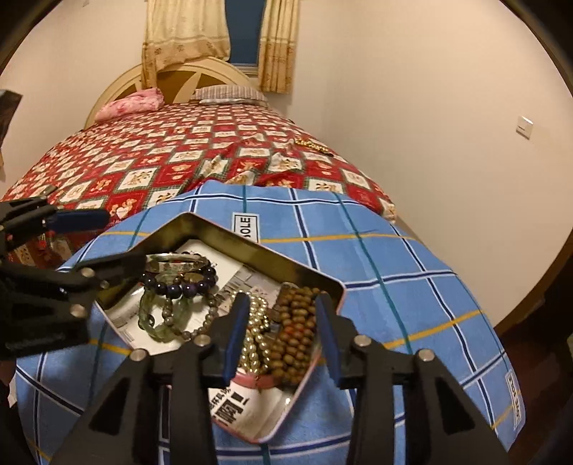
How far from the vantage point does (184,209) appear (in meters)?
0.293

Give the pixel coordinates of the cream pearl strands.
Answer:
(256, 339)

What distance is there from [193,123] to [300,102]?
1.567 metres

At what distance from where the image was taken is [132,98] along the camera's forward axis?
1172mm

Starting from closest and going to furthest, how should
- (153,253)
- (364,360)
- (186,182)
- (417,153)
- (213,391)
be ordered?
(364,360) → (213,391) → (153,253) → (186,182) → (417,153)

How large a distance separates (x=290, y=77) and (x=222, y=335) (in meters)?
2.319

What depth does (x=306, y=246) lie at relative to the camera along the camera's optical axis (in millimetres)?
274

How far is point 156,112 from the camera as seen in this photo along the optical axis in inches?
49.03

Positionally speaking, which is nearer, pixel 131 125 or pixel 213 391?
pixel 213 391

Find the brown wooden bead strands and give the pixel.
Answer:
[295, 339]

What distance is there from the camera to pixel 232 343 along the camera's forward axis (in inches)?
3.13

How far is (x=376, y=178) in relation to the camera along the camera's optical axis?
1470 mm

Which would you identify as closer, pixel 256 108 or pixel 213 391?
pixel 213 391

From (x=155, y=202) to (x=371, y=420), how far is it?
0.407 meters

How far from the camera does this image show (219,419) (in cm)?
12.0

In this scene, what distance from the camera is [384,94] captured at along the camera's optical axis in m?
1.158

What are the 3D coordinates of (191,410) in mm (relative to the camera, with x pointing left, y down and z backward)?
(25, 47, -45)

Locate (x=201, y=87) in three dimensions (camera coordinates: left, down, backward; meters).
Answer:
(0.718, -1.444, -1.549)

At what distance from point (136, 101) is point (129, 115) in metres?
0.134
